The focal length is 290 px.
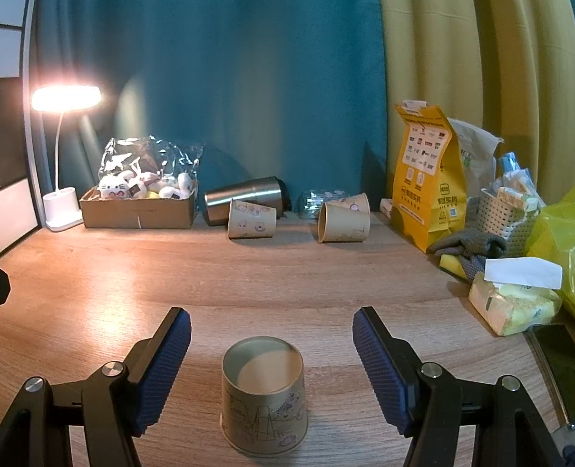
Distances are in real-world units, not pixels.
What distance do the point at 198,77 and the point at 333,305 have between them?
0.52 meters

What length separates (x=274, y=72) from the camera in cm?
54.8

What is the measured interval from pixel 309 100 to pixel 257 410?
0.58 meters

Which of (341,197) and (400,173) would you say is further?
(341,197)

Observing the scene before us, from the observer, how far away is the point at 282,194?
592 mm

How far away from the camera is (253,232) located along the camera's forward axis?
20.49 inches

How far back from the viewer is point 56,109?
1.403 feet

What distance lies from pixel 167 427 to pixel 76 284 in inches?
11.46

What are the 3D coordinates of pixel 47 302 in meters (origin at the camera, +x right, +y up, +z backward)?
(-0.339, -0.099, -0.306)

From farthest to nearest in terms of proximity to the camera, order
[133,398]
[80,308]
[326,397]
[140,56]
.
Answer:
1. [140,56]
2. [80,308]
3. [326,397]
4. [133,398]

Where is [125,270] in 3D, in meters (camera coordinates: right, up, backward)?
(-0.252, -0.059, -0.407)

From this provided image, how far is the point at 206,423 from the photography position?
20.2cm

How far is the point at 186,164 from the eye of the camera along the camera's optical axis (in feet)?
2.00

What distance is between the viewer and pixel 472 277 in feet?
1.23

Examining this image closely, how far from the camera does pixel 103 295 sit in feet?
1.14

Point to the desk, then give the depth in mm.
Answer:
[276,274], 431 mm

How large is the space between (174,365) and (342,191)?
0.58 meters

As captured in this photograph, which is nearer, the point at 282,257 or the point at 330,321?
the point at 330,321
